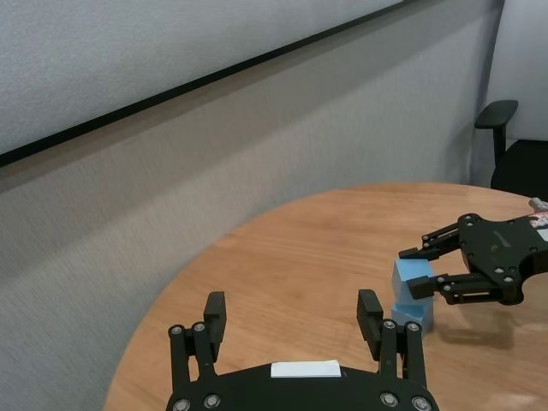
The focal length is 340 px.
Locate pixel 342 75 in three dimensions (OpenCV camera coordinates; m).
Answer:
(0.148, -0.274, 0.688)

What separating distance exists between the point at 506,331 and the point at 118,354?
0.49m

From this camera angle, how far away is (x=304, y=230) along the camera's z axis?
1.724 feet

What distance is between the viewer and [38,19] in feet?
1.09

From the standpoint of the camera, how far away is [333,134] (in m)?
0.71

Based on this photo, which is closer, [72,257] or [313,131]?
[72,257]

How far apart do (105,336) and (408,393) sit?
1.569 feet

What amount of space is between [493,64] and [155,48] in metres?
1.21

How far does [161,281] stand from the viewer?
1.678 ft

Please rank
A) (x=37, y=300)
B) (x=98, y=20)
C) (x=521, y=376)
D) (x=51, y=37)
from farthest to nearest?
(x=37, y=300) > (x=98, y=20) > (x=51, y=37) > (x=521, y=376)

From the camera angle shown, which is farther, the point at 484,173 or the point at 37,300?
the point at 484,173

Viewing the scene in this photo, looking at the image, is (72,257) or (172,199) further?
(172,199)

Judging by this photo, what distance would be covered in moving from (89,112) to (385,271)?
394 mm

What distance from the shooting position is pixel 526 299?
13.03 inches

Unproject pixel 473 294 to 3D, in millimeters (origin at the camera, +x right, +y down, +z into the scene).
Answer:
(159, 67, 262)

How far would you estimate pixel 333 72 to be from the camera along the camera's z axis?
0.67m

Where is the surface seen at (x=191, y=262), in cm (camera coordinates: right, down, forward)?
(-12.4, 8.4, 52.9)

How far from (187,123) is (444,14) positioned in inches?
33.81

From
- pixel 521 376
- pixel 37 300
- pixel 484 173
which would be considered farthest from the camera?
pixel 484 173

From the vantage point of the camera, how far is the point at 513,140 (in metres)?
1.22

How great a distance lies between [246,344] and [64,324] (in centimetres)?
24.4

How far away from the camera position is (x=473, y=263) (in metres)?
0.27

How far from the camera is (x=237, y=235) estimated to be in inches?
22.22
